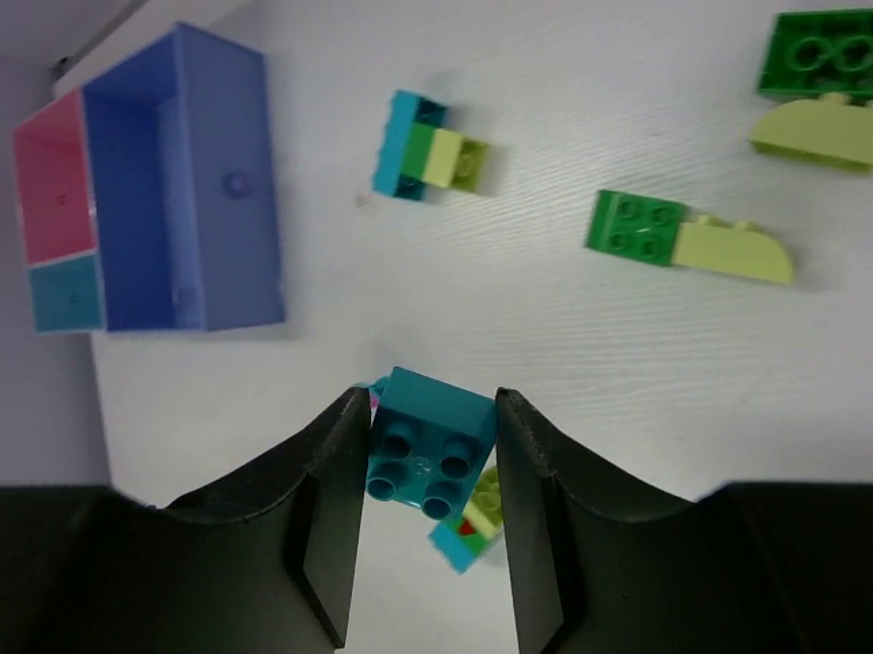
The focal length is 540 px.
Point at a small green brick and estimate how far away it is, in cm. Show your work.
Position in the image: (634, 228)
Endpoints: (594, 216), (677, 236)
Apparent size = sqrt((677 - 594)^2 + (236 - 216)^2) = 85 px
True size: about 4.4 cm
Depth = focal length * true size / apparent size = 540 * 4.4 / 85 = 28.0 cm
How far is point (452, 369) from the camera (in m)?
0.36
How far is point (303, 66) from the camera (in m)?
0.41
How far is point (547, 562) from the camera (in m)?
0.07
